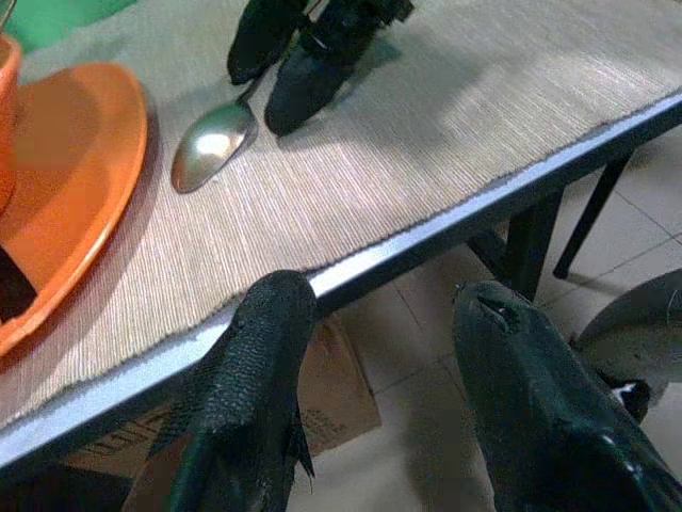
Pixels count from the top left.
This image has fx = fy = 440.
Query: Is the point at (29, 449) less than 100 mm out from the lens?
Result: no
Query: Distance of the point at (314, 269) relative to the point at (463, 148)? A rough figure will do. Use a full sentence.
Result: The actual distance between the point at (463, 148) and the point at (314, 269) is close to 84 mm.
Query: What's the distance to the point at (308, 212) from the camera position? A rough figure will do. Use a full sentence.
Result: The point at (308, 212) has a depth from the camera of 191 mm.
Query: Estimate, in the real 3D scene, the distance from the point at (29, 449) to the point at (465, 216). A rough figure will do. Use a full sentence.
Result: The straight-line distance between the point at (29, 449) and the point at (465, 216) is 195 mm.
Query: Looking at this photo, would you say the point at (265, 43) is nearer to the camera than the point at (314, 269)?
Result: no
